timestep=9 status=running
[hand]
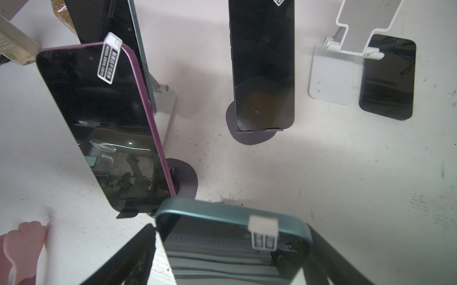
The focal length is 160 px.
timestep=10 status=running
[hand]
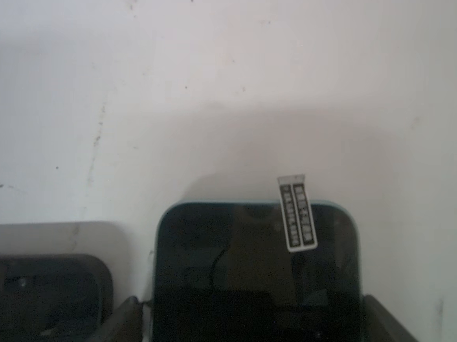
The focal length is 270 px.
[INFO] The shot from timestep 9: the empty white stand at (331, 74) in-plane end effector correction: Right 7 inches; up 2 inches.
